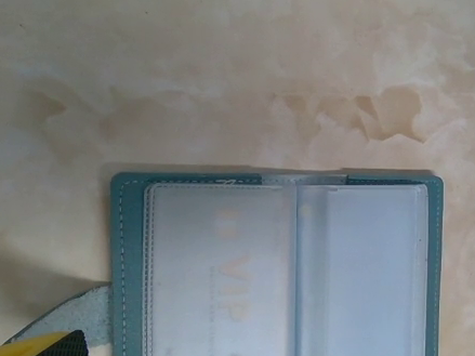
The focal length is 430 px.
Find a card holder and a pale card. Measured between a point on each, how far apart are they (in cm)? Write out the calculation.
Card holder: pixel (276, 308), depth ≈ 17.6 cm
Pale card: pixel (218, 308), depth ≈ 16.4 cm
Offset in the image plane ≈ 2.2 cm
Depth offset = 17.6 - 16.4 = 1.2 cm
Total distance = sqrt(offset in the image plane^2 + depth offset^2) = sqrt(2.2^2 + 1.2^2) = 2.5 cm
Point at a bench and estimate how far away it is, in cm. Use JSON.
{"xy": [272, 48], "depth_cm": 17.8}
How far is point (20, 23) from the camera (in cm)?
13.9
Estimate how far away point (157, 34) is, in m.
0.158
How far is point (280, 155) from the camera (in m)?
0.183
